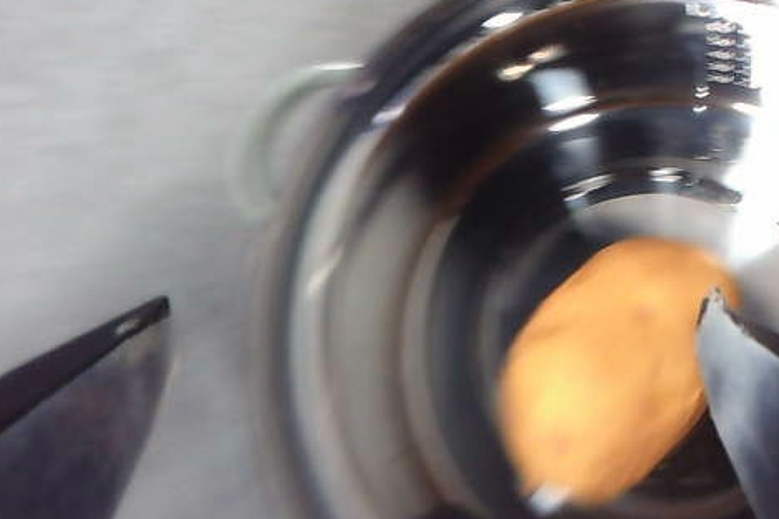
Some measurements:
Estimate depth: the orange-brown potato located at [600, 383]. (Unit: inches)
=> ~9.0 in
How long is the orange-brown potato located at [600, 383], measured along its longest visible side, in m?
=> ~0.092 m
